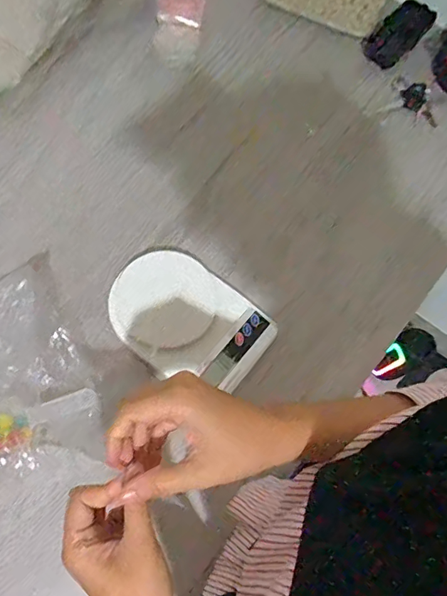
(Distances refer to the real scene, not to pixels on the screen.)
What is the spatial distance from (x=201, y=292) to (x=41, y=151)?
0.874 ft

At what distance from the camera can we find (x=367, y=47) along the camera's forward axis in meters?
0.735

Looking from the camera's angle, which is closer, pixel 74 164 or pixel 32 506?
pixel 32 506

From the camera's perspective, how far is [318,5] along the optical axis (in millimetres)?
697

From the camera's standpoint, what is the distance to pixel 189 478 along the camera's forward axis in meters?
0.277

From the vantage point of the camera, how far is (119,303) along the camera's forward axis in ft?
1.692

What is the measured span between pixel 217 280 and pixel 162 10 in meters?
0.388

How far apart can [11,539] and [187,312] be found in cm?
31.1

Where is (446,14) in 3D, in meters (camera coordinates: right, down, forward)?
(0.297, -0.379, 0.734)

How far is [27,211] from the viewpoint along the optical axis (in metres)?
0.573

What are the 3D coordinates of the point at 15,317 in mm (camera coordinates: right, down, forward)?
(-218, 21, 470)

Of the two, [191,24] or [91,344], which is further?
[191,24]

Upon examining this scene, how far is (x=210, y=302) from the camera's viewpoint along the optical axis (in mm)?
537

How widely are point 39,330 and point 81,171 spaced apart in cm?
22.9

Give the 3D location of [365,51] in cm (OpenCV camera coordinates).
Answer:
(19.1, -33.7, 73.2)

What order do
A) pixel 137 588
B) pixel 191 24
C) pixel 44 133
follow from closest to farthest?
pixel 137 588, pixel 44 133, pixel 191 24

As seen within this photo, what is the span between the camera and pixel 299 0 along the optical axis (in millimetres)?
697

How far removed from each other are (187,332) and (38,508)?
253 millimetres

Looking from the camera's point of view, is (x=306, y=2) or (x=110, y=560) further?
(x=306, y=2)

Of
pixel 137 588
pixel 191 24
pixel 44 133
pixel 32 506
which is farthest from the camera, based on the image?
pixel 191 24

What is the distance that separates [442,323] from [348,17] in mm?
779

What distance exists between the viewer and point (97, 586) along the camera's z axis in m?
0.261

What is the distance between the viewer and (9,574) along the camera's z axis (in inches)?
17.17
